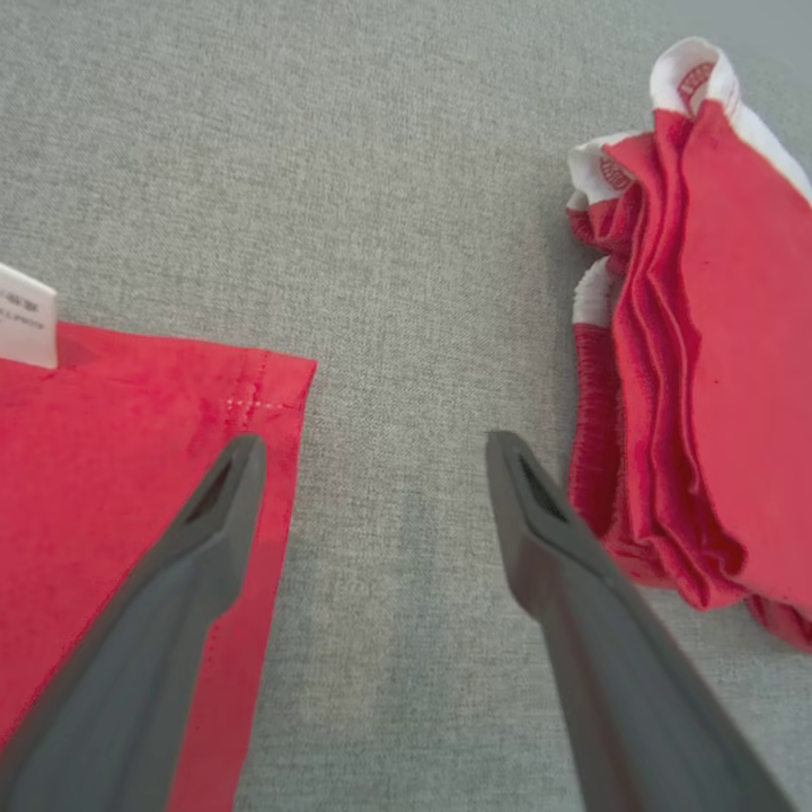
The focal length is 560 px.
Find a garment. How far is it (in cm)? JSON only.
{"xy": [761, 505], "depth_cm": 12.5}
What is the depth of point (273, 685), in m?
0.136
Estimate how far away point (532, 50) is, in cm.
21.6
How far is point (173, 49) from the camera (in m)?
0.165
